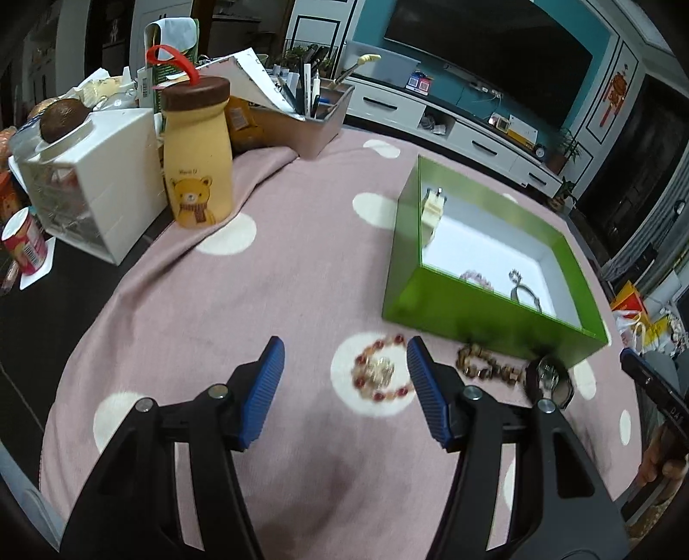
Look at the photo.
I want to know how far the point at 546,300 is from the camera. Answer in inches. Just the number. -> 12.2
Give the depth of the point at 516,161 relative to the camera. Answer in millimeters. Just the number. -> 1628
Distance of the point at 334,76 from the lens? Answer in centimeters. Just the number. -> 143.7
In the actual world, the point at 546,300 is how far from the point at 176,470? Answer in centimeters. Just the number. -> 46.2
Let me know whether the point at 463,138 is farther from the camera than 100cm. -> yes
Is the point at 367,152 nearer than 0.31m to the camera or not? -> no
